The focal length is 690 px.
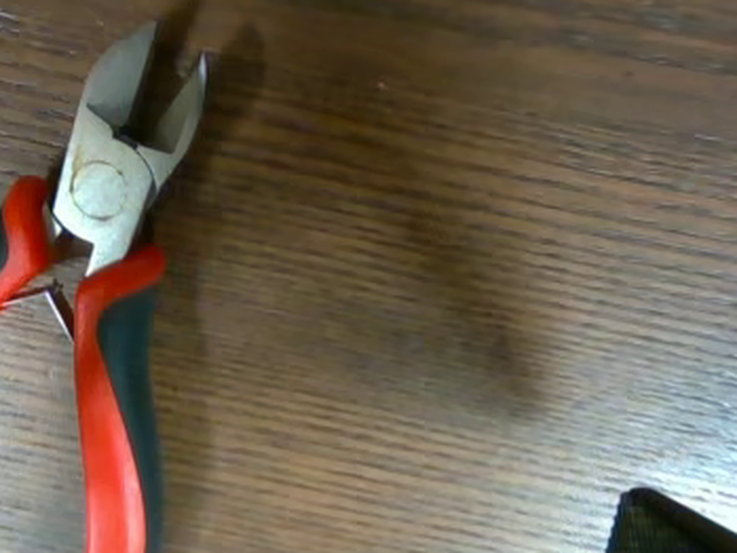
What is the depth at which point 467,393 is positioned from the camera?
0.112m

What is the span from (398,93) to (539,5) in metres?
0.022

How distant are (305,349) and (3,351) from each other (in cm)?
5.0

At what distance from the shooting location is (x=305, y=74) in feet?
0.314

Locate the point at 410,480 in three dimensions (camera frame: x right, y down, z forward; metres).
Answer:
(0.007, 0.034, 0.117)

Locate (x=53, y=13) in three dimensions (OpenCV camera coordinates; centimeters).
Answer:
(-4.4, -3.7, 9.1)

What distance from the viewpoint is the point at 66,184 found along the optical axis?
0.293 ft

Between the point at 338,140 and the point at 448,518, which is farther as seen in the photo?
the point at 448,518

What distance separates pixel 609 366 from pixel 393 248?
3.9cm

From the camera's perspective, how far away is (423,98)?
0.320ft

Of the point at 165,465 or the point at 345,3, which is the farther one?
the point at 165,465

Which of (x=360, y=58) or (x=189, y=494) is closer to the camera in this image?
(x=360, y=58)

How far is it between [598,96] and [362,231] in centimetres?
3.8

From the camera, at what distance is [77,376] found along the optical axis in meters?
0.096

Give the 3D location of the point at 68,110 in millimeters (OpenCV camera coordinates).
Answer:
(-43, -24, 95)

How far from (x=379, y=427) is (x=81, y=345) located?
0.049 metres

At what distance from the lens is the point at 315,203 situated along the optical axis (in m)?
0.101

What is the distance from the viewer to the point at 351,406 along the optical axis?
11.2cm

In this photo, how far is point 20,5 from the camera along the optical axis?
9.1 cm

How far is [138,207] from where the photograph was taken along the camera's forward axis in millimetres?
91
